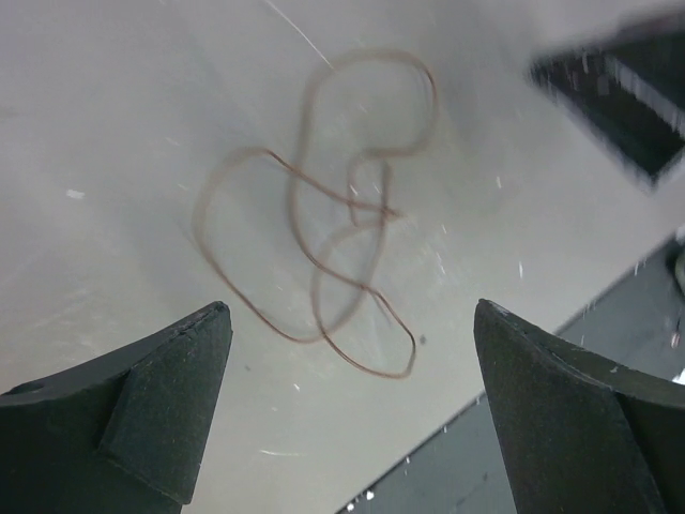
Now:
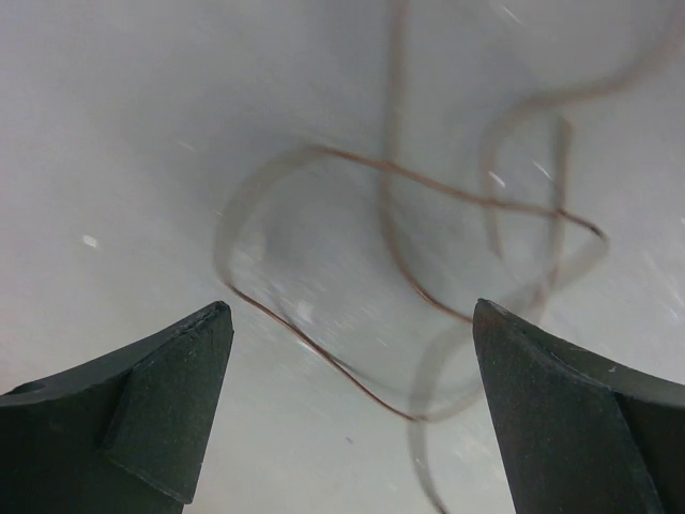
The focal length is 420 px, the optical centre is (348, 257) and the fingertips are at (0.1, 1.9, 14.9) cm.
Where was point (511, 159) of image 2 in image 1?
[361, 180]
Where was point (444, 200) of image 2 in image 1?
[327, 199]
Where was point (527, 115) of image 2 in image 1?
[370, 158]
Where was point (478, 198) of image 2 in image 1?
[346, 200]
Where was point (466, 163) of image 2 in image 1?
[339, 179]
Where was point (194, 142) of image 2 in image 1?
[179, 141]
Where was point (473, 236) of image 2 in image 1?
[342, 222]
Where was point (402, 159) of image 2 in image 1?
[305, 169]
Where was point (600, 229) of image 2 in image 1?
[405, 224]
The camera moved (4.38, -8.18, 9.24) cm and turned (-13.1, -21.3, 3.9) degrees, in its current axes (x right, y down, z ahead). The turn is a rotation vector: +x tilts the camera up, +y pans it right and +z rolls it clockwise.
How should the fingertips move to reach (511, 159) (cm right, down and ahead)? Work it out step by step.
Match in image 1: (361, 180)
Lens distortion: small
Without the rotation = (361, 180) rotated by (13.1, 21.3, -3.9) degrees = (525, 55)
Parallax in y = 55 − 159 = -104 px
Pixels from centre = 55 − 257 = -202 px
Depth = (focal length × move down − pixels from centre × move ahead) / parallax = (420 × (-8.18) − (-202) × 9.24) / (-104) = (-3435.6 − (-1866.48)) / (-104) = -1569.12 / (-104) = 15.1 cm
Right of the camera = (x − centre x) × depth / focal length = (511 − 348) × 15.1 / 420 = 5.9 cm
Down from the camera = (y − centre y) × depth / focal length = (159 − 257) × 15.1 / 420 = -3.5 cm
From the fingertips = (right, down, depth) − fingertips = (5.9, -3.5, 15.1) − (0.1, 1.9, 14.9) = (5.8, -5.4, 0.2) cm
Would the fingertips close on that exact spot? no
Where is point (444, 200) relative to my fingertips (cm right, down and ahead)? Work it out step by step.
Match in image 1: (327, 199)
Lens distortion: small
Without the rotation = (327, 199) rotated by (13.1, 21.3, -3.9) degrees = (484, 85)
Parallax in y = 85 − 200 = -115 px
Pixels from centre = 85 − 257 = -172 px
Depth = (focal length × move down − pixels from centre × move ahead) / parallax = (420 × (-8.18) − (-172) × 9.24) / (-115) = (-3435.6 − (-1589.28)) / (-115) = -1846.32 / (-115) = 16.1 cm
Right of the camera = (x − centre x) × depth / focal length = (444 − 348) × 16.1 / 420 = 3.7 cm
Down from the camera = (y − centre y) × depth / focal length = (200 − 257) × 16.1 / 420 = -2.2 cm
From the fingertips = (right, down, depth) − fingertips = (3.7, -2.2, 16.1) − (0.1, 1.9, 14.9) = (3.6, -4.1, 1.2) cm
Would the fingertips close on that exact spot? no
